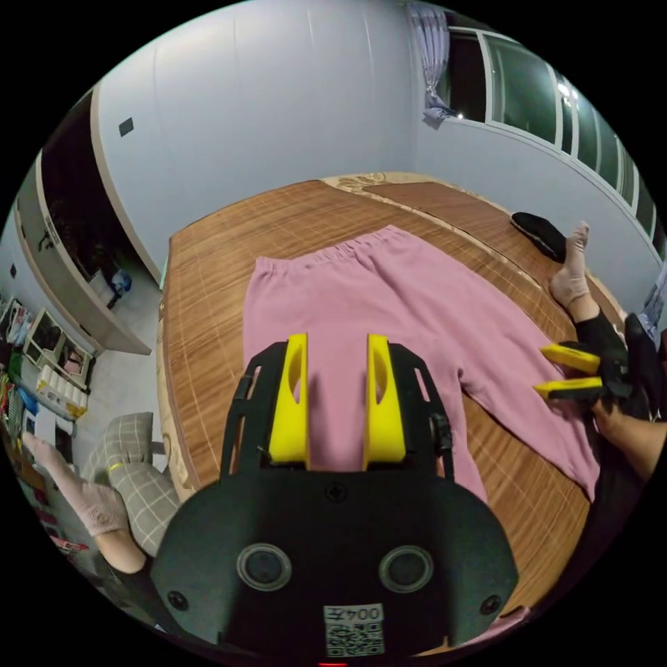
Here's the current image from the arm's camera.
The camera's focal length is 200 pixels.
How far off is point (436, 343) from whoever took this picture, in millimetres?
Answer:
271mm
How far off is point (319, 367) from whoever took this picture, in millimetres?
Answer:
261mm
How far off is point (481, 463) from whoever took this picture, in millimetres?
Answer:
181mm
How far off is point (356, 280) from whoever took this picture, in millimetres?
Answer:
352mm
How far off is point (231, 246) from whoever took this picture, in millimetres?
Answer:
482mm
How far off is point (226, 489) from whoever took this picture, in millimetres?
Answer:
44mm
